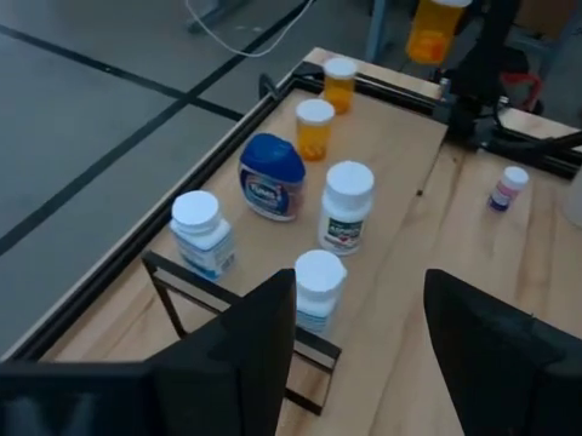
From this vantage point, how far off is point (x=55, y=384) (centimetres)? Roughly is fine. 4 centimetres
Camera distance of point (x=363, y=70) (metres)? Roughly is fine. 0.92 metres
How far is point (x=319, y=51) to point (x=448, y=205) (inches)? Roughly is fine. 21 inches
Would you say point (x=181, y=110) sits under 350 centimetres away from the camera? Yes
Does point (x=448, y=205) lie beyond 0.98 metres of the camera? No
